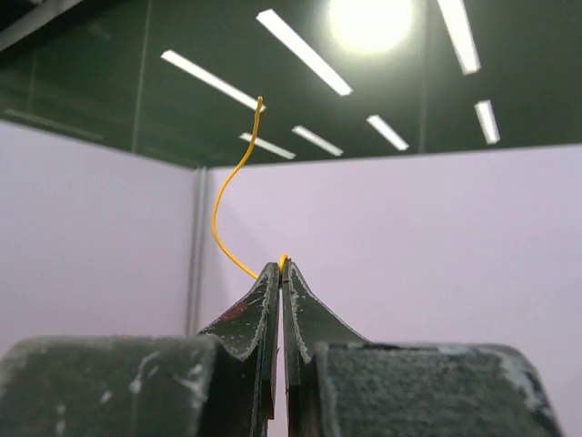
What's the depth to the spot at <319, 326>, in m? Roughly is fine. 0.08 m
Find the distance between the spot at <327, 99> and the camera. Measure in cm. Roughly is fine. 117 cm
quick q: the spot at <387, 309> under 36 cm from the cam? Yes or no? No
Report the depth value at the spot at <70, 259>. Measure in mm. 741 mm
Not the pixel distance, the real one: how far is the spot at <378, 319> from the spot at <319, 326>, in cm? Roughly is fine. 68 cm
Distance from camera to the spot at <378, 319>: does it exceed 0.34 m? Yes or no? Yes
